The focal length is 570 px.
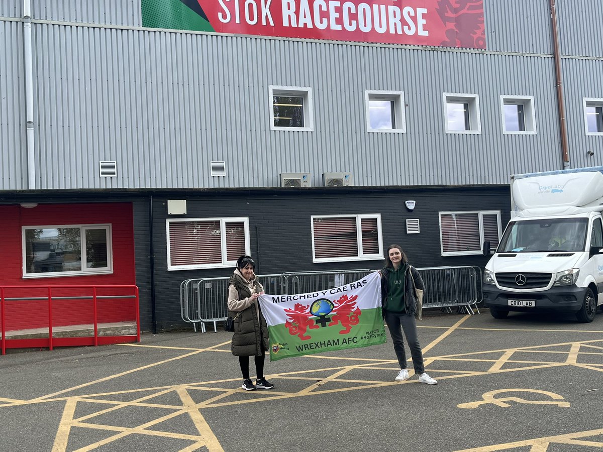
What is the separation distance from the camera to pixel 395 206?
597 inches

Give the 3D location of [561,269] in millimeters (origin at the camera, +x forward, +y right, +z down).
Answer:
(11352, 5149, 872)

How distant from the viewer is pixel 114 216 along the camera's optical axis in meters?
14.2

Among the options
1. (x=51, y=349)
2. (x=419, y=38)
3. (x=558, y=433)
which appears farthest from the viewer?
(x=419, y=38)

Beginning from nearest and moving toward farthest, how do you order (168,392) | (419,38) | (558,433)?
(558,433) → (168,392) → (419,38)

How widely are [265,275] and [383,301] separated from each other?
570 cm

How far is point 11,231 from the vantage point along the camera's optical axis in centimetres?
1335

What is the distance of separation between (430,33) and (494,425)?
1290cm

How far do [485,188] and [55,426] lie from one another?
12969 millimetres

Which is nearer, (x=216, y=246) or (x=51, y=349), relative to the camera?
(x=51, y=349)

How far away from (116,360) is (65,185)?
4897 mm

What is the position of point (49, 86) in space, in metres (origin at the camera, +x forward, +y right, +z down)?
(12.80, -5.62, -3.12)

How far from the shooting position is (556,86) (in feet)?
56.1

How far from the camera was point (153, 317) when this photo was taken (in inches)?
509

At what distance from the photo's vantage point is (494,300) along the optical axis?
12.1 meters

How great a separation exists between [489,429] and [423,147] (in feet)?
36.4

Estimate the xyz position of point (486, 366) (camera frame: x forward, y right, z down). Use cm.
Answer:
(804, 260, 198)

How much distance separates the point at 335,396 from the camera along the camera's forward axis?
6.79 m

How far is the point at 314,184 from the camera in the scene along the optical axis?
14578mm

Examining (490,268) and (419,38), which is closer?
(490,268)

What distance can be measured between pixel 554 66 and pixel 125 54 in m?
12.3

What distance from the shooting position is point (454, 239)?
618 inches

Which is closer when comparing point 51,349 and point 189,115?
point 51,349
